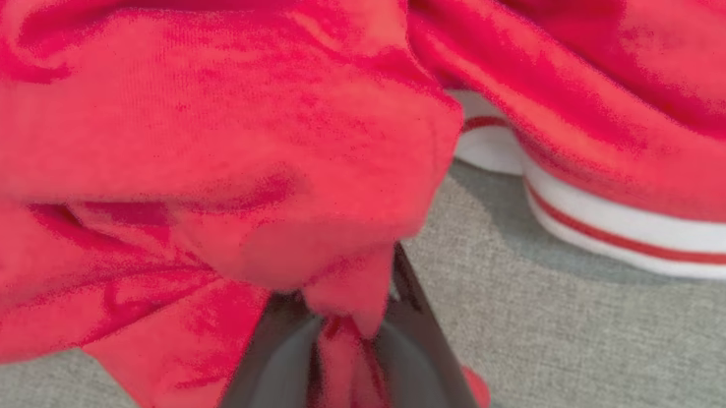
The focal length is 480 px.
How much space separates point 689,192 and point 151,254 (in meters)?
0.121

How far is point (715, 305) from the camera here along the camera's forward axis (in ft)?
0.457

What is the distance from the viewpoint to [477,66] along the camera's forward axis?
0.364 feet

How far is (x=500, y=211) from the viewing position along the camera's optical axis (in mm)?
144

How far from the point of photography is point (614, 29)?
102 millimetres

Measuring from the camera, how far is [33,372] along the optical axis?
137 millimetres

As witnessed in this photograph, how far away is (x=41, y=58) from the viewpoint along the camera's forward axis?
10.5 cm

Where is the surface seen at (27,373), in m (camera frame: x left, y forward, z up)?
(0.102, 0.137, -0.051)

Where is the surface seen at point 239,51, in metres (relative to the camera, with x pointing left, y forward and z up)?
(0.025, 0.097, 0.031)

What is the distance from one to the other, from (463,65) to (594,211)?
1.75 inches

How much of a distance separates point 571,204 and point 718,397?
76mm

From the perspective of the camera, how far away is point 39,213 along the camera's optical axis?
115 millimetres

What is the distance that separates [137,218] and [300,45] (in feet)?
0.187

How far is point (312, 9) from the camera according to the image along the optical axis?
101 mm

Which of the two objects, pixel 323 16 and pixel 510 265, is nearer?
pixel 323 16

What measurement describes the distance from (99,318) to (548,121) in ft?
0.401

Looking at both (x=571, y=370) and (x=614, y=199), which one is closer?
(x=614, y=199)

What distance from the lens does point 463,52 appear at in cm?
11.2

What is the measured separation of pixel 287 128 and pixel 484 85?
1.85 inches

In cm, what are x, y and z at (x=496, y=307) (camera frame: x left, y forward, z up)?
(-3.8, 13.8, -2.9)

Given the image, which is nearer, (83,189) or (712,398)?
(83,189)
